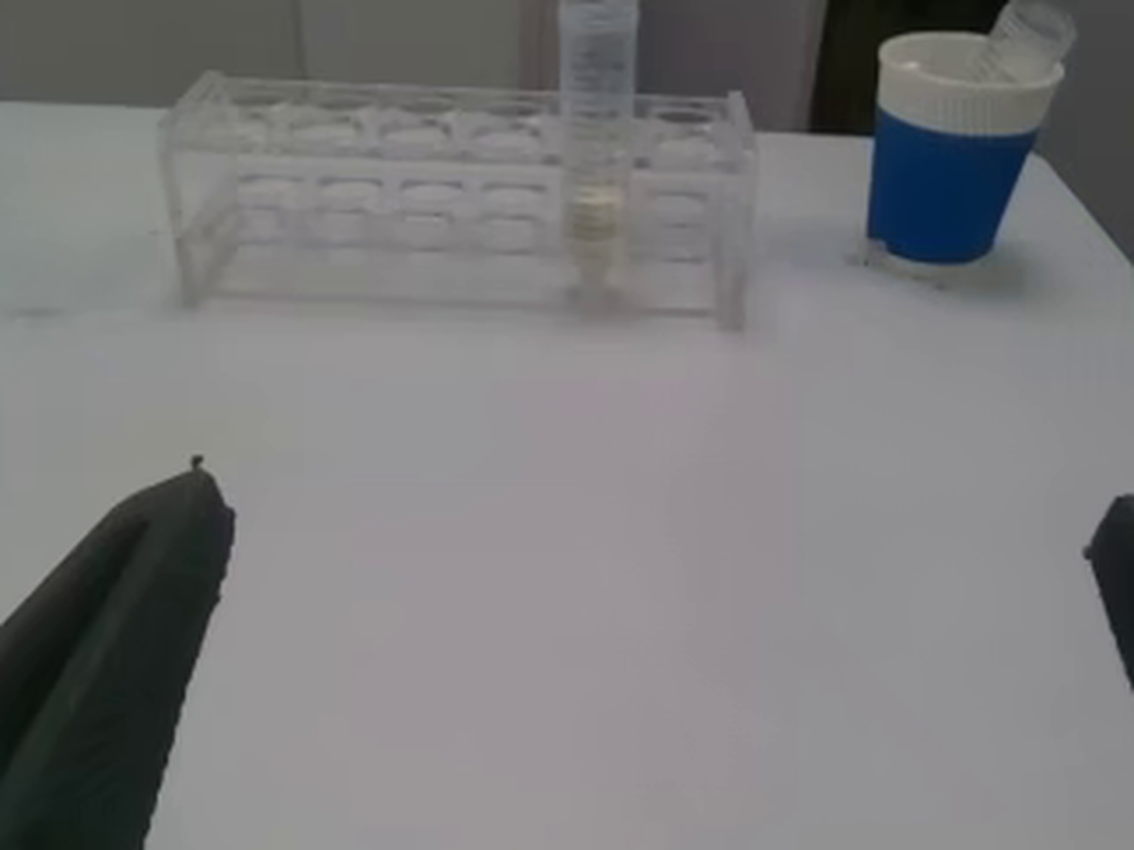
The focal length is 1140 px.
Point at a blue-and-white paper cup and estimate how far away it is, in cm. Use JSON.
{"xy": [960, 124], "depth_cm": 47.4}
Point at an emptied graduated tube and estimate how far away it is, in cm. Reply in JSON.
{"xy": [593, 12], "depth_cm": 42.4}
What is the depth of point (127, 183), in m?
0.581
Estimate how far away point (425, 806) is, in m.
0.285
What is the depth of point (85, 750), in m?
0.086
